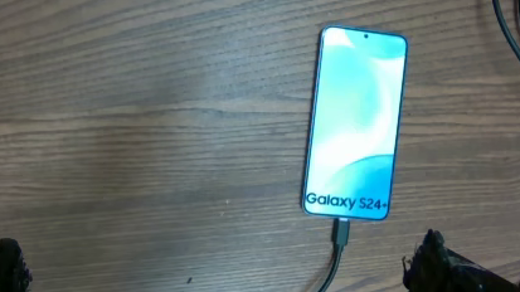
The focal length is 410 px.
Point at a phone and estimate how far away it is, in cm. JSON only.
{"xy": [356, 125], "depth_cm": 34.1}
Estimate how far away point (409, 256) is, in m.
0.355
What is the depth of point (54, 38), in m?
0.324
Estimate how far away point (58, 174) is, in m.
0.325
